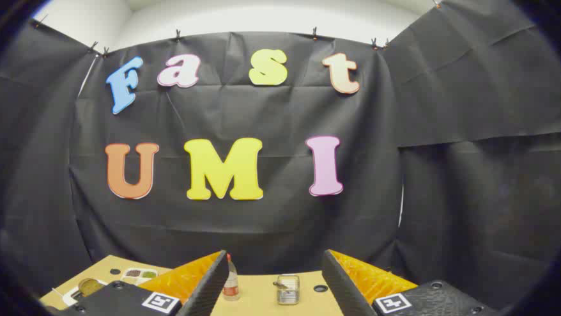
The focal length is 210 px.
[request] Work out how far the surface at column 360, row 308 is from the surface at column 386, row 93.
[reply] Around 116.2cm
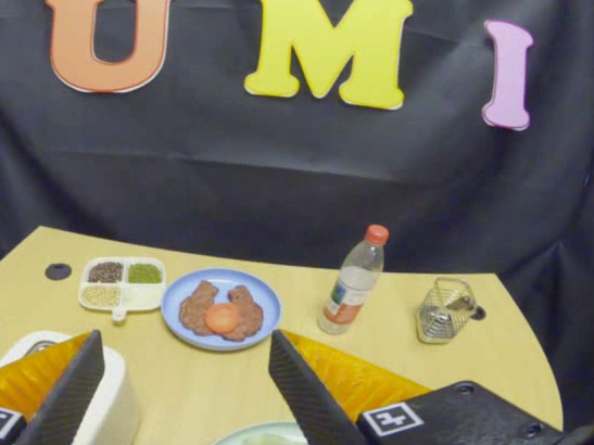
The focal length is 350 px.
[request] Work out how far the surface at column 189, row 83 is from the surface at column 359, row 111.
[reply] Around 38.8cm
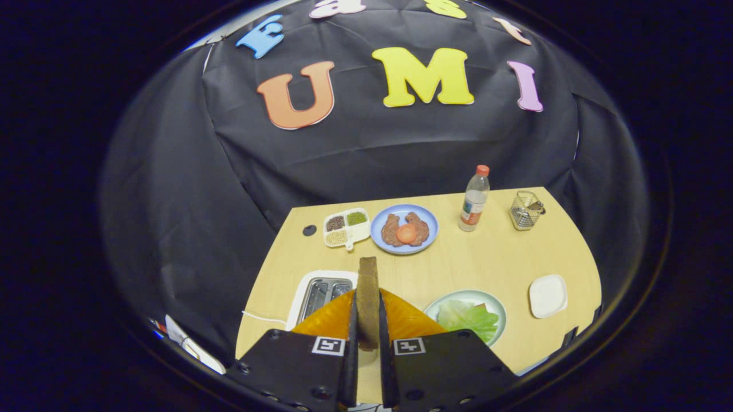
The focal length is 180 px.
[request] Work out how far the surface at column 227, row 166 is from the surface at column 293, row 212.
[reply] Around 42.9cm
